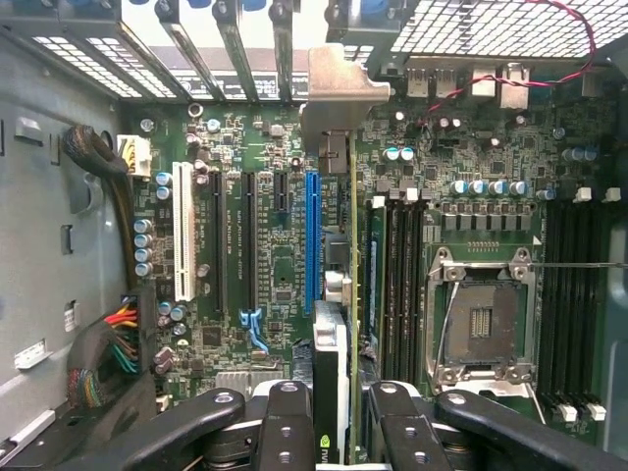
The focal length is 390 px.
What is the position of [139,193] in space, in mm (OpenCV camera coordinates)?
(-111, -30, 247)

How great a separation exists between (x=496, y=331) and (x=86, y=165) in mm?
267

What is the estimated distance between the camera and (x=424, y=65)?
0.23 metres

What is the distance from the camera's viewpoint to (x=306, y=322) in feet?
0.85

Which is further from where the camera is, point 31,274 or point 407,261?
point 407,261

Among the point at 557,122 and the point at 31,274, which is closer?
the point at 31,274

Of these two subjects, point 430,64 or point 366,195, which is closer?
point 430,64

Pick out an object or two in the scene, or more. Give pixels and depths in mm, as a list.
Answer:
- gpu (332, 339): 128 mm
- motherboard (265, 245): 254 mm

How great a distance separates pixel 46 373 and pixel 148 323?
0.07m

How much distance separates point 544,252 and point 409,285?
0.319 feet

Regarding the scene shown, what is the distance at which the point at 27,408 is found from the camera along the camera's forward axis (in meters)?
0.16

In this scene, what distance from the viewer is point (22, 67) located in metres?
0.16

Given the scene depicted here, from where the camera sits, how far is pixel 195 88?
22.0 centimetres

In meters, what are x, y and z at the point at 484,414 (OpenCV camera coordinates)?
(0.041, 0.042, 0.092)

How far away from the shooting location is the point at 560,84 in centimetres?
25.0

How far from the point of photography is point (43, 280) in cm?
17.2

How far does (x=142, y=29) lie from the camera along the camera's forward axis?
148mm

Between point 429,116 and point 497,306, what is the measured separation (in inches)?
5.38
